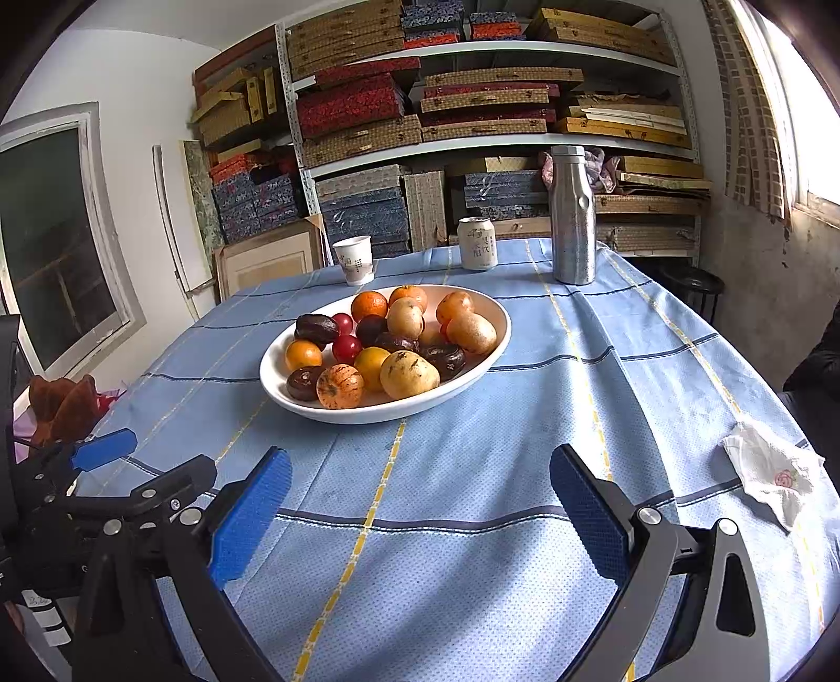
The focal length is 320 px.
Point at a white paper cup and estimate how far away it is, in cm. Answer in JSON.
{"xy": [354, 252], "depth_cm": 55.3}
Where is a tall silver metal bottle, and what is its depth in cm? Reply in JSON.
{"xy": [570, 195], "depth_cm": 38.1}
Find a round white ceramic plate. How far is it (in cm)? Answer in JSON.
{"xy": [377, 408], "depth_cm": 21.5}
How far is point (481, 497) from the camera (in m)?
0.19
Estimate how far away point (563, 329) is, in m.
0.33
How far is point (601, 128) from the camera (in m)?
0.93
